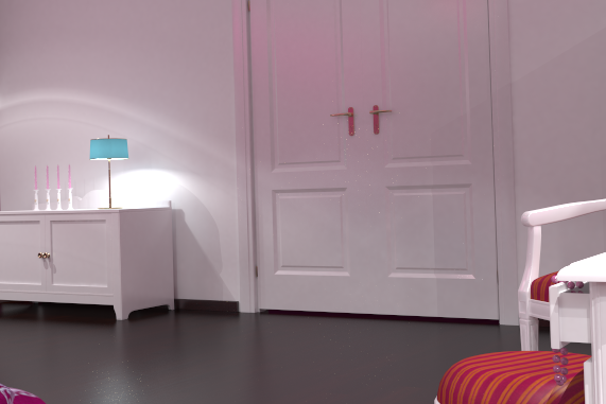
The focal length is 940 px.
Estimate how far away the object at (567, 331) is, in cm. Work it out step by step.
Endpoints: (554, 277), (558, 387)
True size: about 14.0 cm
Size in pixels = sqrt((558 - 554)^2 + (387 - 277)^2) = 110 px
Depth = focal length * true size / size in pixels = 940 * 14.0 / 110 = 119.6 cm
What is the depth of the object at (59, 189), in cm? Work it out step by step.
Endpoints: (58, 165), (58, 210)
True size: about 28.0 cm
Size in pixels = 210 - 165 = 45 px
Depth = focal length * true size / size in pixels = 940 * 28.0 / 45 = 584.9 cm
